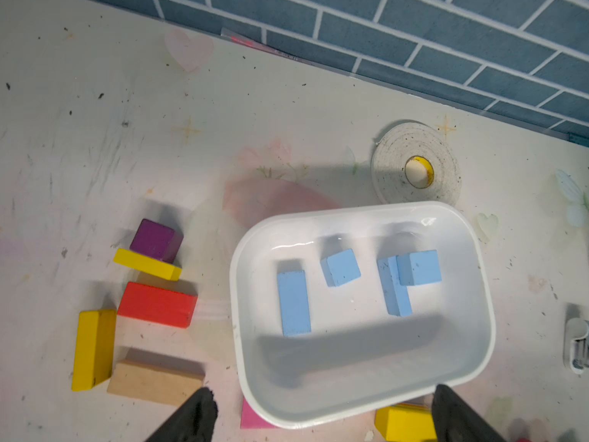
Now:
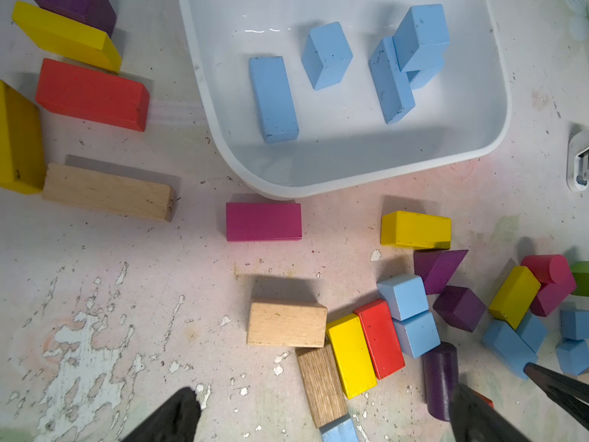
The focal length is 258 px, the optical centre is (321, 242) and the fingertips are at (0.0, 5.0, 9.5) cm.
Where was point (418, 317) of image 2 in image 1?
out of view
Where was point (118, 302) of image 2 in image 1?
out of view
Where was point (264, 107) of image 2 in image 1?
[285, 313]
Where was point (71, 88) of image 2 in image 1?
[142, 303]
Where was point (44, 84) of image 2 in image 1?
[124, 301]
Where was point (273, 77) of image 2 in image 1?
[295, 288]
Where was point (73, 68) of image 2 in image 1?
[146, 289]
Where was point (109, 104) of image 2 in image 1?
[167, 314]
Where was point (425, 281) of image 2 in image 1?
out of view
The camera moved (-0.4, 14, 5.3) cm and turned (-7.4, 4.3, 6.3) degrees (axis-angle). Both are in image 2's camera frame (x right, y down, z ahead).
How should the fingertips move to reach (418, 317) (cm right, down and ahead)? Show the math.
Same point in image 1: out of view, so can't triangulate
Depth ≈ 22.8 cm
Right of the camera ≈ 8.6 cm
Down from the camera ≈ 6.2 cm
From the fingertips = (right, down, depth) - fingertips = (8.6, 6.2, 22.8) - (0.0, 5.0, 9.5) = (8.6, 1.2, 13.3) cm
Between the fingers? no
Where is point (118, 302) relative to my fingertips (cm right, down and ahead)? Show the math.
Same point in image 1: out of view, so can't triangulate
Depth ≈ 18.7 cm
Right of the camera ≈ -14.8 cm
Down from the camera ≈ 4.1 cm
From the fingertips = (right, down, depth) - fingertips = (-14.8, 4.1, 18.7) - (0.0, 5.0, 9.5) = (-14.8, -0.9, 9.2) cm
Between the fingers? no
